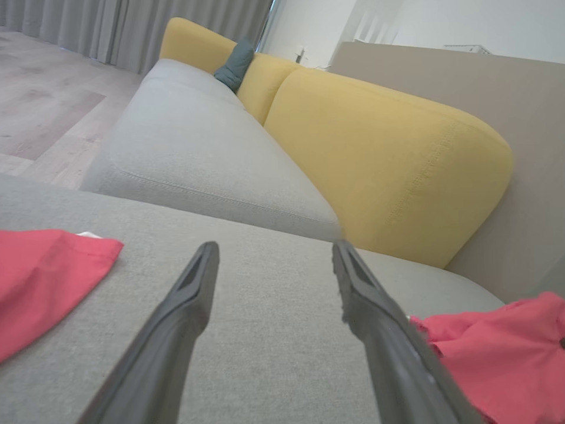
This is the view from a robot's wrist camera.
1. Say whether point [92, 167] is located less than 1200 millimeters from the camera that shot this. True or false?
true
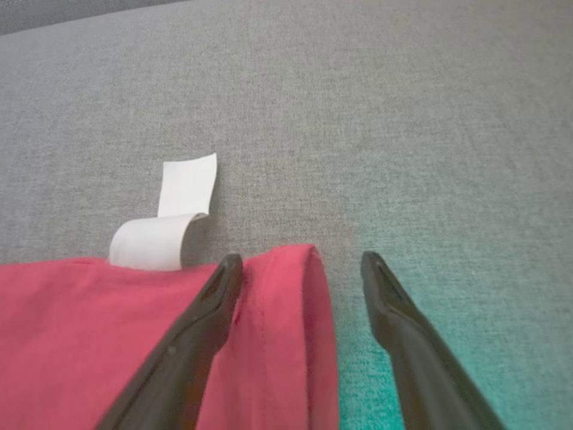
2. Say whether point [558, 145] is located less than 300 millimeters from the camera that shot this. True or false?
true
